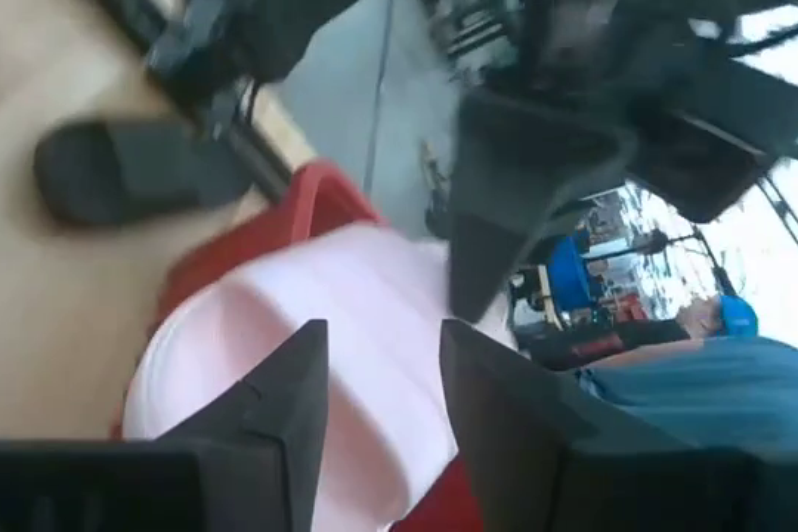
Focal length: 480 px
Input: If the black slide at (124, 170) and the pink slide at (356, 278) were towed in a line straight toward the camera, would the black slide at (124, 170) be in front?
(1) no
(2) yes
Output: (1)
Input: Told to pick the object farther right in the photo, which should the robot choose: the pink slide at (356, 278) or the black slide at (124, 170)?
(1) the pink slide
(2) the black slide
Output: (1)
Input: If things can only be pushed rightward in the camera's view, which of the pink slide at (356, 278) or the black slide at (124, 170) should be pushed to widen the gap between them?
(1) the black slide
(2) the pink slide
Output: (2)
